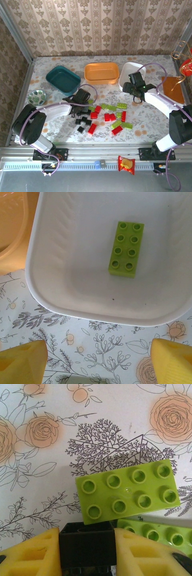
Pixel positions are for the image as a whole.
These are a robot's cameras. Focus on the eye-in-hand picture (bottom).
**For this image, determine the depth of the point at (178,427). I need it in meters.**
Roughly 0.127 m.

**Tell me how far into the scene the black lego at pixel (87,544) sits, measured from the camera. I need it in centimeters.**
Maybe 8.1 cm.

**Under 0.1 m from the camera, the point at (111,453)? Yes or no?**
No

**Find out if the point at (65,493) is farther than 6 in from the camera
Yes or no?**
No

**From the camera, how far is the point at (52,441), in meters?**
It's roughly 0.121 m from the lens.

